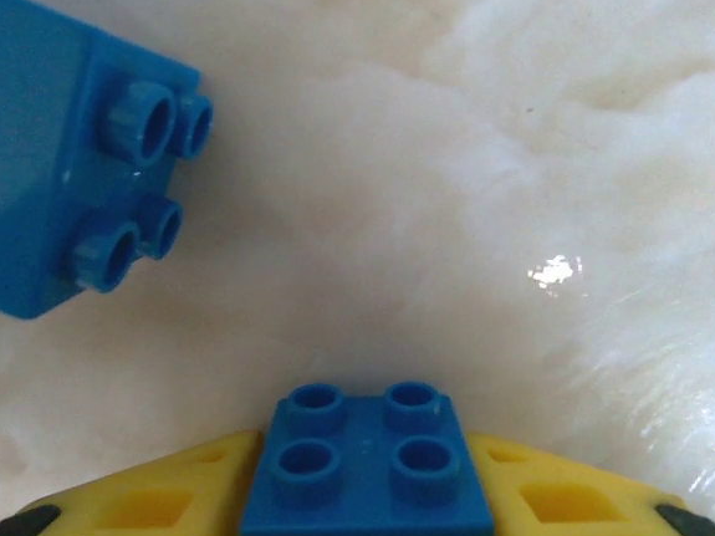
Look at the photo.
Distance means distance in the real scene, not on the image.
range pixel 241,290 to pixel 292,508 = 1.4 inches
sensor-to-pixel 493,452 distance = 3.2 inches
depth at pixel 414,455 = 2.8 inches
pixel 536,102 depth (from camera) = 3.0 inches
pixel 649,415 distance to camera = 3.6 inches
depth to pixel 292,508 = 2.5 inches
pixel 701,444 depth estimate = 3.6 inches
